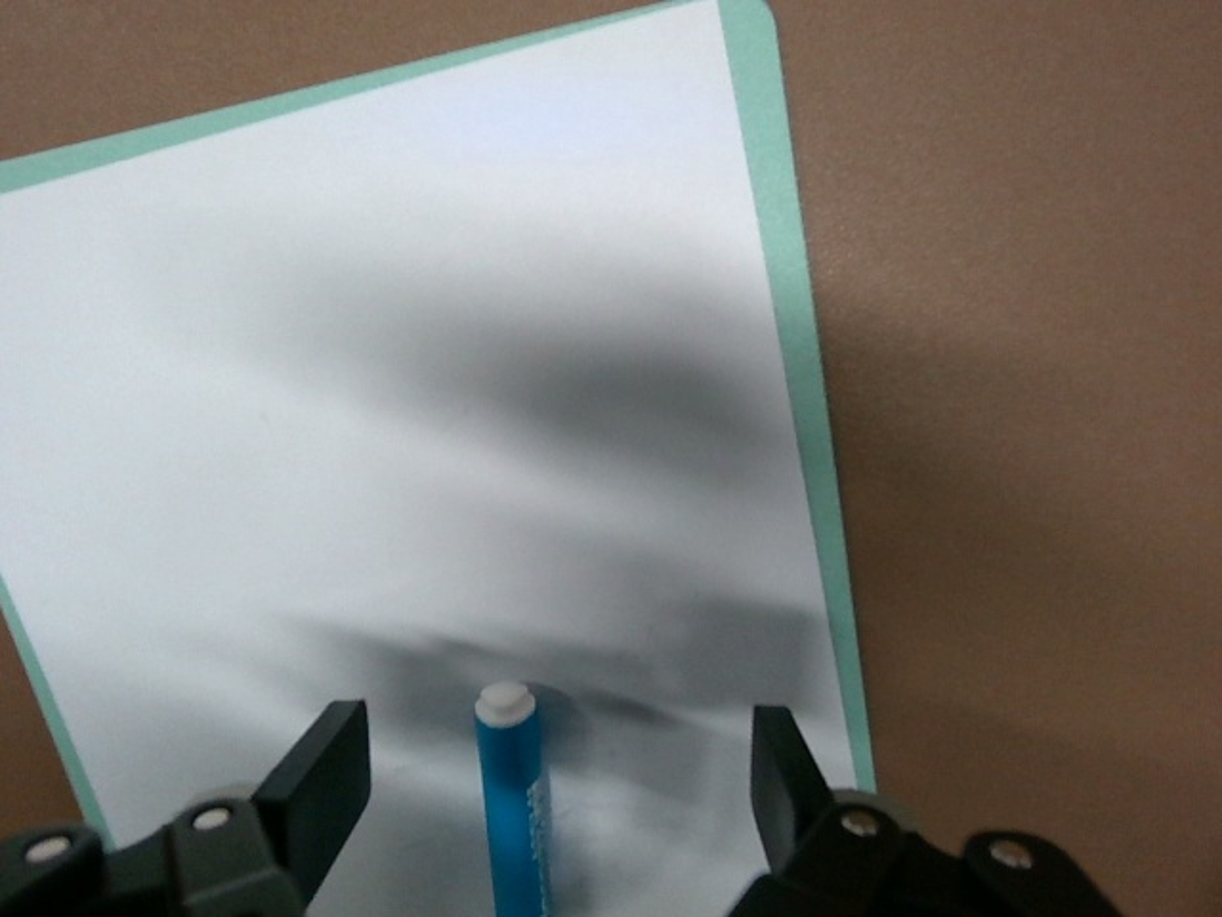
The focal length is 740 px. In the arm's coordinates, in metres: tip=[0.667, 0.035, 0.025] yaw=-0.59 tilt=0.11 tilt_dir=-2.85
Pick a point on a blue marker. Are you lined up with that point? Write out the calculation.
Blue marker: at (506, 711)
Where the gripper would land: (580, 673)
Gap right in the picture ≈ -0.017 m
Gap up in the picture ≈ -0.005 m
Picture right, in the arm's axes = (cos(yaw), sin(yaw)) = (cos(-0.59), sin(-0.59)) = (0.831, -0.556)
Picture up, in the arm's axes = (-sin(yaw), cos(yaw)) = (0.556, 0.831)
Move = gap right × picture right + gap up × picture up = -0.017 × (0.831, -0.556) + (-0.005) × (0.556, 0.831) = (-0.017, 0.005) m
Target = tip + move = (0.667, 0.035) + (-0.017, 0.005) = (0.650, 0.040) m
Length of the move = √((-0.017)² + 0.005²) = 0.018 m
Lined up (within 0.02 m)? 0.018 < 0.02, so yes
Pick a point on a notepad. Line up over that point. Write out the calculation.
Notepad: at (413, 381)
Where the gripper would land: (580, 673)
Gap right in the picture ≈ -0.038 m
Gap up in the picture ≈ 0.075 m
Picture right, in the arm's axes = (cos(yaw), sin(yaw)) = (cos(-0.59), sin(-0.59)) = (0.831, -0.556)
Picture up, in the arm's axes = (-sin(yaw), cos(yaw)) = (0.556, 0.831)
Move = gap right × picture right + gap up × picture up = -0.038 × (0.831, -0.556) + 0.075 × (0.556, 0.831) = (0.010, 0.083) m
Target = tip + move = (0.667, 0.035) + (0.010, 0.083) = (0.677, 0.118) m
Length of the move = √(0.010² + 0.083²) = 0.084 m
Lined up before moving (within 0.02 m)? 0.084 ≥ 0.02, so no
